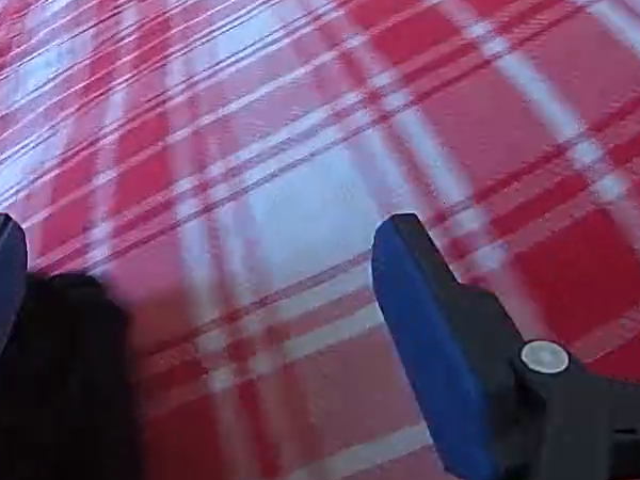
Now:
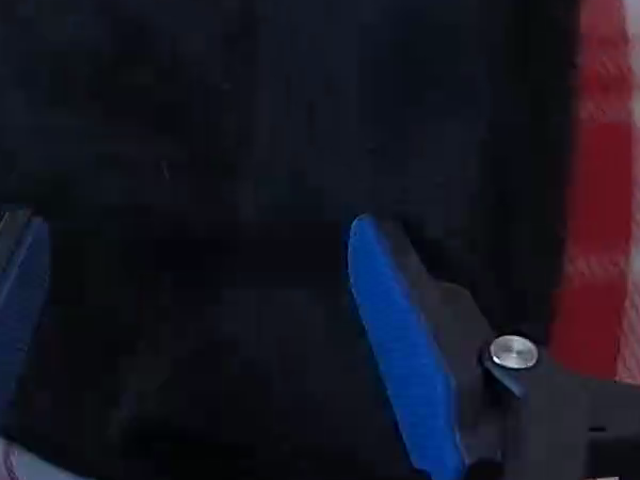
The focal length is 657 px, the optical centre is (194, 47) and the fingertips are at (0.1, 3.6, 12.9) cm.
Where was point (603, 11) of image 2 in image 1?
[174, 316]
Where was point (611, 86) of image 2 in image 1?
[190, 372]
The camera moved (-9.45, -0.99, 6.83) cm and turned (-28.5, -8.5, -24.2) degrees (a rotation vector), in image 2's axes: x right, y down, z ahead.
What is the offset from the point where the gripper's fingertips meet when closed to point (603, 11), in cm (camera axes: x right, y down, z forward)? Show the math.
Same point in image 1: (174, 316)
Lens distortion: too large to triangulate
Estimated depth: about 14.7 cm
Right of the camera: about 10.7 cm
Down from the camera: about -1.0 cm
Offset = (right, down, depth) - fingertips = (10.7, -1.0, 14.7) - (0.1, 3.6, 12.9) = (10.6, -4.6, 1.8) cm
Would the fingertips close on that exact spot? no
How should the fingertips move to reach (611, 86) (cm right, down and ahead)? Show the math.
Same point in image 1: (190, 372)
Lens distortion: too large to triangulate
Estimated depth: about 13.6 cm
Right of the camera: about 10.1 cm
Down from the camera: about 1.0 cm
Offset = (right, down, depth) - fingertips = (10.1, 1.0, 13.6) - (0.1, 3.6, 12.9) = (10.0, -2.6, 0.7) cm
Would the fingertips close on that exact spot? no
